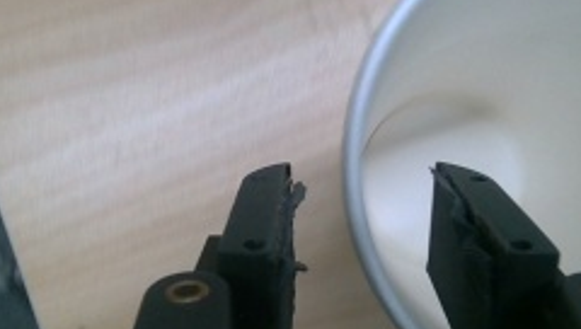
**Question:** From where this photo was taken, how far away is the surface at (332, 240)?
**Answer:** Around 7.4 inches.

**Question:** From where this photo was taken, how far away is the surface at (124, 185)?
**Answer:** Around 7.4 inches.

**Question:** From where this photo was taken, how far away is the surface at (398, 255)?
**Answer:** Around 7.3 inches.

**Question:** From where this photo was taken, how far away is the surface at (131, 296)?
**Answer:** Around 7.3 inches.

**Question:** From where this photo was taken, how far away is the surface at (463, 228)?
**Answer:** Around 3.5 inches.

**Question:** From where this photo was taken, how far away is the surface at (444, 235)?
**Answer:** Around 3.9 inches.

